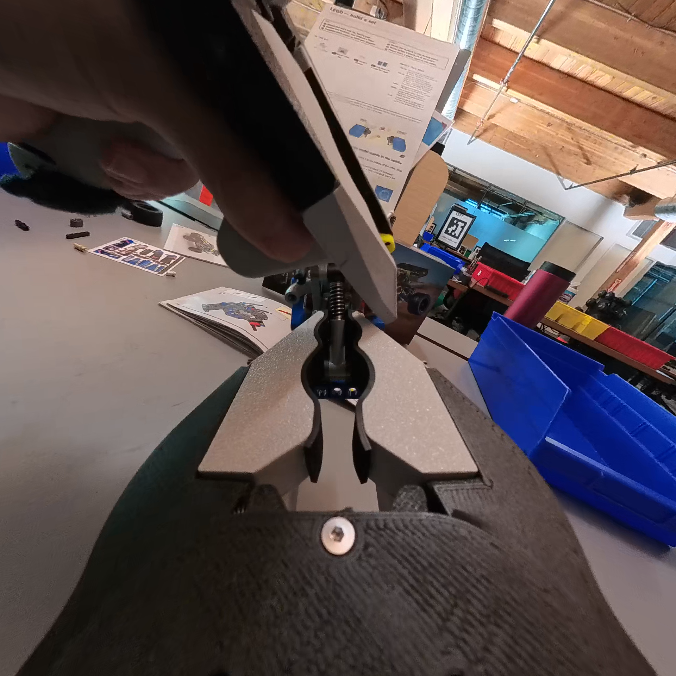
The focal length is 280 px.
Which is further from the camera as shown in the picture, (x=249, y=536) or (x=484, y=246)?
(x=484, y=246)

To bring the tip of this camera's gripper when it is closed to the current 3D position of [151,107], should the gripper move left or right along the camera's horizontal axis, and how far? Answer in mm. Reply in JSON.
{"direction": "left", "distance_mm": 45}

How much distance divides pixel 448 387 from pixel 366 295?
4.8 centimetres

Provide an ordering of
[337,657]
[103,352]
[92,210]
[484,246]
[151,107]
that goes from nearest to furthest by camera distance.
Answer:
[337,657] → [151,107] → [92,210] → [103,352] → [484,246]

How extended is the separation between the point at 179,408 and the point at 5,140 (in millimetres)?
159

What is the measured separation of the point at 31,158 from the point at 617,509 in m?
0.49

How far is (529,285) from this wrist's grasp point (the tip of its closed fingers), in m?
0.56

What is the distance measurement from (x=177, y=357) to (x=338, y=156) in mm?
216

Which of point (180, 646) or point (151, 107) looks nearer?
point (180, 646)

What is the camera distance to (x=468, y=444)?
7.0 centimetres

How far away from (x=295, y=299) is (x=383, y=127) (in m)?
0.52

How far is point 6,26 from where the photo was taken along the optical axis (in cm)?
5.8

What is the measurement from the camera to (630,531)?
294 millimetres

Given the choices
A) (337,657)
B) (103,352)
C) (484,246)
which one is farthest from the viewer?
(484,246)

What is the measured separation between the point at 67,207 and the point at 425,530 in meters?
0.15

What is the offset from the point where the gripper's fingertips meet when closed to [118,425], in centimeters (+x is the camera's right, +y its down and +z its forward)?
(-13.4, 6.8, 2.0)

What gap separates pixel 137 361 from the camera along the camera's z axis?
22.0 cm

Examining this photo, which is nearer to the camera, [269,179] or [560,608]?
[560,608]

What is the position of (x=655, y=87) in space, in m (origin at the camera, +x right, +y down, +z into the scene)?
(3.375, -2.660, 3.016)

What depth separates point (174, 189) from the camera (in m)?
0.10

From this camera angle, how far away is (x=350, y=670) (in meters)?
0.04

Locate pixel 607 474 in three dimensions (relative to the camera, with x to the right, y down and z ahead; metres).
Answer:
(0.256, 0.130, 0.270)

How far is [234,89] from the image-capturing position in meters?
0.06

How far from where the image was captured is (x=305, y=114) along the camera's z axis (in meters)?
0.07

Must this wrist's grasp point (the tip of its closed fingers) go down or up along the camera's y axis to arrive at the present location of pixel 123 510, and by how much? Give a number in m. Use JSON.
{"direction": "down", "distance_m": 0.049}

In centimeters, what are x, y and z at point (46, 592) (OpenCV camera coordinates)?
(-11.1, 9.7, 10.8)

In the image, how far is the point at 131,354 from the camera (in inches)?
8.78
